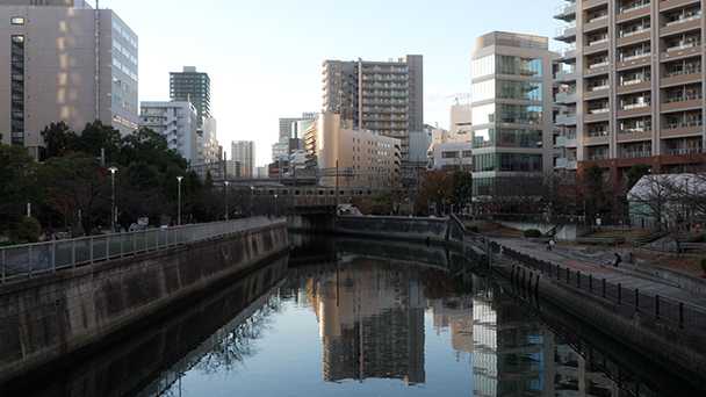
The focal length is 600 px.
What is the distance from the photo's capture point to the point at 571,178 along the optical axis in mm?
69938

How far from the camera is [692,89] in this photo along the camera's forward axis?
63000mm

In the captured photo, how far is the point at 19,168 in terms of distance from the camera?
44.3 metres

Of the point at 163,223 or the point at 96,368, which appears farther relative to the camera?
the point at 163,223

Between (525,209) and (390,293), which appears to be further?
(525,209)

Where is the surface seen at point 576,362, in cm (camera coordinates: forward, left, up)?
(2312, -865, -636)

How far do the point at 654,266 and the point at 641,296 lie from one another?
9992mm

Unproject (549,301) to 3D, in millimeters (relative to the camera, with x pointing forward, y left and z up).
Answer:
(33688, -11090, -5790)

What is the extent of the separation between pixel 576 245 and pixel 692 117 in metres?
24.2

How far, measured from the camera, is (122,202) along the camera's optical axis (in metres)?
38.1

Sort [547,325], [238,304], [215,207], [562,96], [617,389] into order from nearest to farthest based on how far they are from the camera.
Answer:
[617,389], [547,325], [238,304], [215,207], [562,96]

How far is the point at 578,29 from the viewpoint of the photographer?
7225 centimetres

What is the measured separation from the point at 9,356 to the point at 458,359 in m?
15.9

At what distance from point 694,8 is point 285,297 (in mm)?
52597

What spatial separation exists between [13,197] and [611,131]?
6066 centimetres

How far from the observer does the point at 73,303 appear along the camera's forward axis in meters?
21.1

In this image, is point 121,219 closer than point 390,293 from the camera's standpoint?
No

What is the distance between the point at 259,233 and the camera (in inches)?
2272

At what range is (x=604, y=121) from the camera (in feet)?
233

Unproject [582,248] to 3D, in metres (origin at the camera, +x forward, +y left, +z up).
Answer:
(47.31, -18.15, -4.00)

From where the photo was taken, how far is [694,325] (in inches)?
719

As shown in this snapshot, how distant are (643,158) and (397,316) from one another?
1751 inches

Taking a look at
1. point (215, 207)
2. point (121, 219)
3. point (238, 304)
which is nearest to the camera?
point (238, 304)
